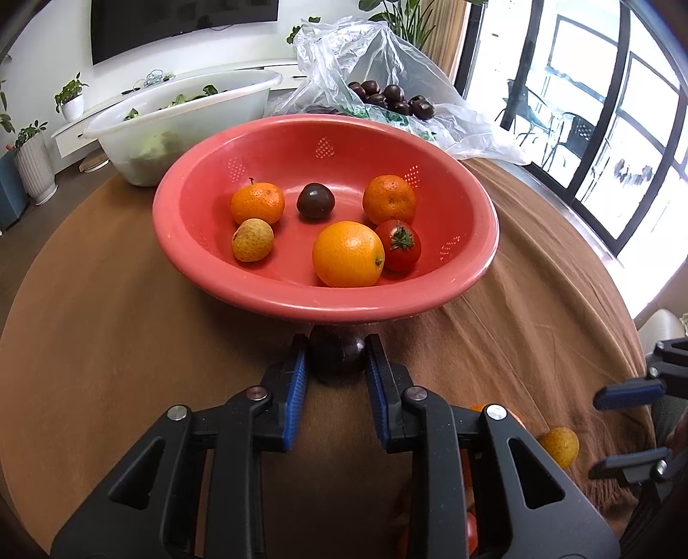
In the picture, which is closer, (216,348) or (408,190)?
(216,348)

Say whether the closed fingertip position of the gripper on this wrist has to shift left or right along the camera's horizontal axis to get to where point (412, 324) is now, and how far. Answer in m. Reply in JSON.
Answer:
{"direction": "right", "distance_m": 0.043}

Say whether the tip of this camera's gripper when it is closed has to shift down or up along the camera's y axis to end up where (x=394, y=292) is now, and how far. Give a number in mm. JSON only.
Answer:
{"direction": "up", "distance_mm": 29}

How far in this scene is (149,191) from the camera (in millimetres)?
207

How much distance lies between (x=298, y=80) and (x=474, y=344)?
1877mm

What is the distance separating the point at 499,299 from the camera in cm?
16.0

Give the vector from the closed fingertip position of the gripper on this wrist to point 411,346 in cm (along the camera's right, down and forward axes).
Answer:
(4.0, 0.3, 0.4)

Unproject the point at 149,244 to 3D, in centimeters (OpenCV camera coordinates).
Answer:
(-14.0, -2.4, 16.3)

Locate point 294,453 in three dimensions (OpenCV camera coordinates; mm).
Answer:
(-18, 76, 96)

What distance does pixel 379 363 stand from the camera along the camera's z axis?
0.097 metres

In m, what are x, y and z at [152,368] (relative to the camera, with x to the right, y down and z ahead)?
(-0.096, 0.048, 0.109)

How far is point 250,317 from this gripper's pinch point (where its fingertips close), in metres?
0.048

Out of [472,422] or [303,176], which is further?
[303,176]

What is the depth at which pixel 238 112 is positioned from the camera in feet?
0.611

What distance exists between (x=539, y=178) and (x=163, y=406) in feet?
8.129

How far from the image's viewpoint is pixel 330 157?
0.689 feet

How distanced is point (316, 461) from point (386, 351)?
6.5 cm

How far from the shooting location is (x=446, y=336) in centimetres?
14.0

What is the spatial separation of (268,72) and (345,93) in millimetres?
126

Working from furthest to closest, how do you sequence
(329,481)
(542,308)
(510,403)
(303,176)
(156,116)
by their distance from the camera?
(303,176), (542,308), (156,116), (510,403), (329,481)

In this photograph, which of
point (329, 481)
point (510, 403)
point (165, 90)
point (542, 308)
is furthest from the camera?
point (165, 90)

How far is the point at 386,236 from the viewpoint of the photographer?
0.482 feet

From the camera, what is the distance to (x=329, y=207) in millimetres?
183

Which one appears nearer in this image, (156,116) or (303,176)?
(156,116)

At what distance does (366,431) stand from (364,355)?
0.036m

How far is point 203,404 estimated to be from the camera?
4.07 inches

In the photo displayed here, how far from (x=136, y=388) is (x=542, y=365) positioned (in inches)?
9.48
